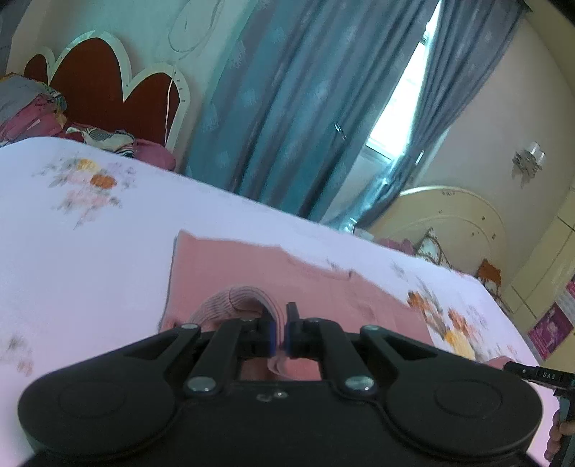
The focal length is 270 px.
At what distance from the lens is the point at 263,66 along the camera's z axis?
43.20 inches

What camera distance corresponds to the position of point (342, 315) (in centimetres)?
44.5

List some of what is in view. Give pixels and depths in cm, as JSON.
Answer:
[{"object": "red heart-shaped headboard", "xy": [107, 83], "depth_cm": 106.3}, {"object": "white flowered sheet", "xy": [90, 251], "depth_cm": 31.1}, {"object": "small pink garment", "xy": [273, 276], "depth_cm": 46.1}]

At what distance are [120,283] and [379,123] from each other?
4.890 ft

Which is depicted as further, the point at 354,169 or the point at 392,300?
the point at 354,169

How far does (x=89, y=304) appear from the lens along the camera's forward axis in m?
0.25

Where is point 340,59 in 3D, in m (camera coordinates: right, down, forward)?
(0.297, -0.920, 1.087)

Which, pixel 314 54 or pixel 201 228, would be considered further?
pixel 314 54

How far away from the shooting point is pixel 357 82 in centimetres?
115.0

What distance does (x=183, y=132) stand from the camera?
1.33 metres

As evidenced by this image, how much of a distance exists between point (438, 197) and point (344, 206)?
26.41 inches

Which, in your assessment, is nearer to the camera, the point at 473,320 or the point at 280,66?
the point at 473,320

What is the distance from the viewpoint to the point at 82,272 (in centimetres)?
27.8

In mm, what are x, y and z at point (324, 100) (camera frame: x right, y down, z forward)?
(217, -725, 1211)

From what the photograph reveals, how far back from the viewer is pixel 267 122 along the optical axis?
1.27m

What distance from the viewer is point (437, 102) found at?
119.1 cm

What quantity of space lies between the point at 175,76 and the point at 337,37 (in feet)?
2.80

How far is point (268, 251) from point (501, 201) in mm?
2127
